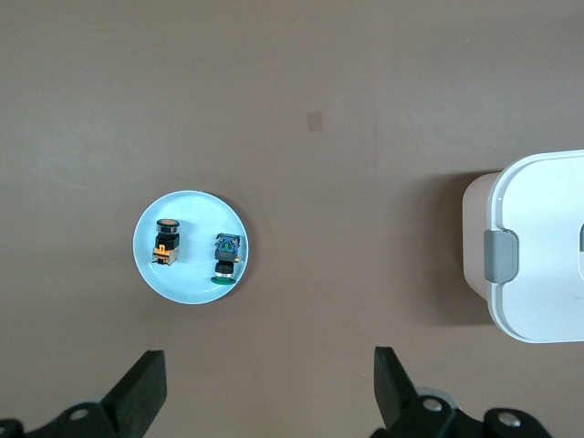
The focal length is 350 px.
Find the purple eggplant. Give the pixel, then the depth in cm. Purple eggplant not found.
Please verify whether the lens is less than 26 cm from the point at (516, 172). Nope.
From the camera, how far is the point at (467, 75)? ~54.5 cm.
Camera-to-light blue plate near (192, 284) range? ~58.9 cm.
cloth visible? Nope.
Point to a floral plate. Not in this picture.
